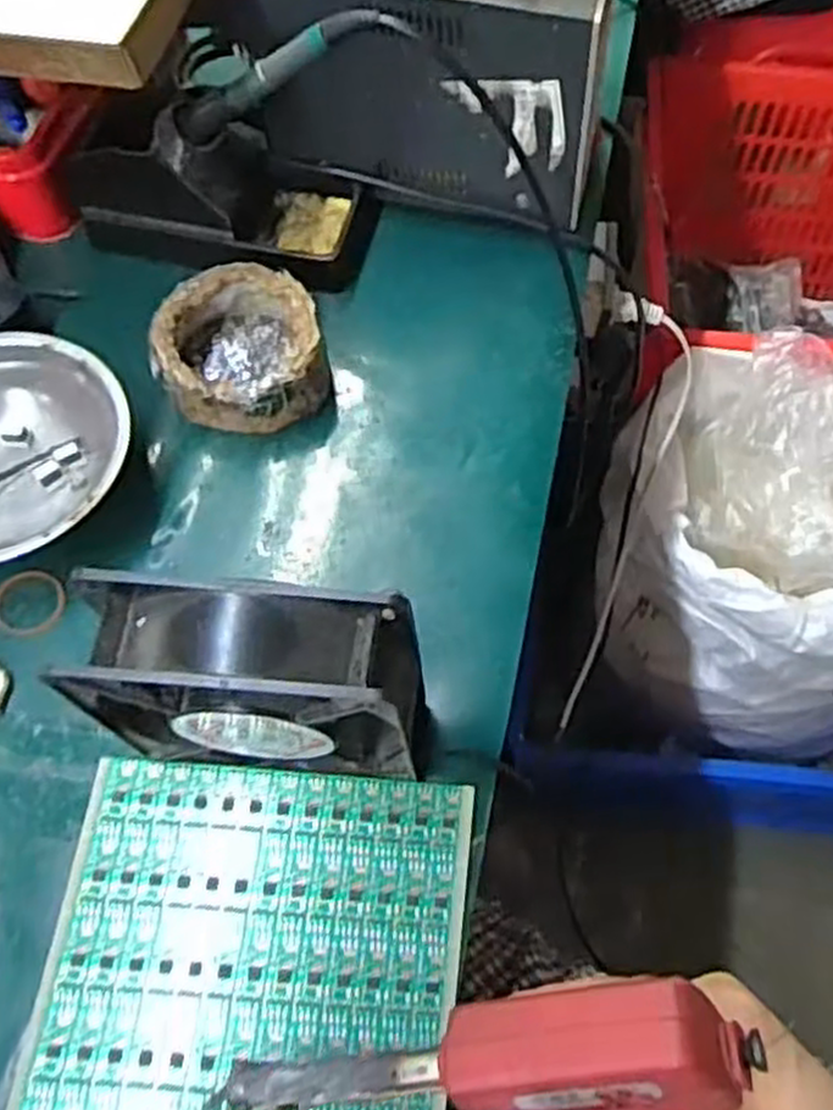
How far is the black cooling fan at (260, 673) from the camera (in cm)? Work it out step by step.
Opposite edges: (43, 675), (428, 706)
Actual span ~ 15.5 cm
Apparent span = sqrt((428 - 43)**2 + (706 - 675)**2) = 386 px
Focal length ~ 890 px
Depth = focal length * actual span / apparent span = 890 * 15.5 / 386 = 35.7 cm
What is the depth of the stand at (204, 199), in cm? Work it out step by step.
Opposite edges: (69, 161), (377, 223)
Actual span ~ 17.9 cm
Apparent span = sqrt((377 - 69)**2 + (223 - 161)**2) = 314 px
Depth = focal length * actual span / apparent span = 890 * 17.9 / 314 = 50.7 cm
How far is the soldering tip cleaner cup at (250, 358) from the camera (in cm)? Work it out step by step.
Opposite edges: (149, 348), (326, 349)
Actual span ~ 9.4 cm
Apparent span = sqrt((326 - 149)**2 + (349 - 348)**2) = 177 px
Depth = focal length * actual span / apparent span = 890 * 9.4 / 177 = 47.3 cm
